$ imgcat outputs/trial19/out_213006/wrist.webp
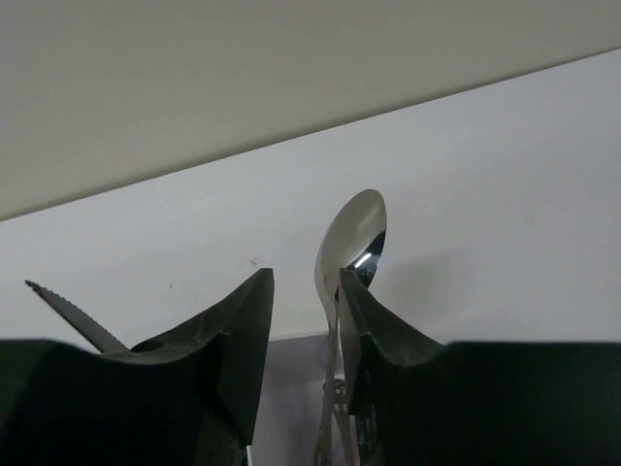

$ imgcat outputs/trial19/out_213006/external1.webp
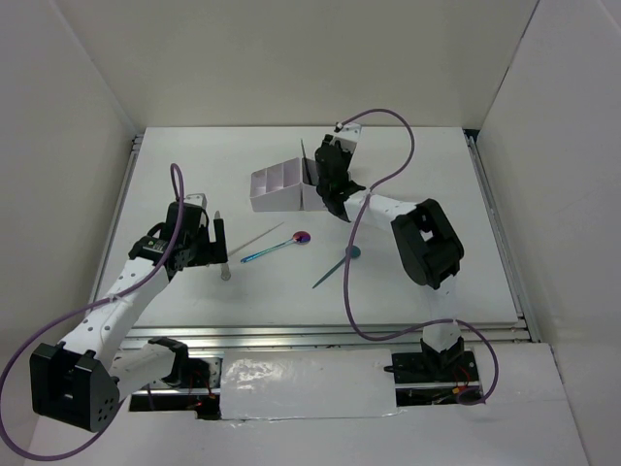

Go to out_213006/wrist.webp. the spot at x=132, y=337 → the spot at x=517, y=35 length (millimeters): 465
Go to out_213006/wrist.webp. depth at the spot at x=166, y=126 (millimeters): 380
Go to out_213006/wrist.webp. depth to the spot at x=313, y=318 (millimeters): 312
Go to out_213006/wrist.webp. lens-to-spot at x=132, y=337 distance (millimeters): 331
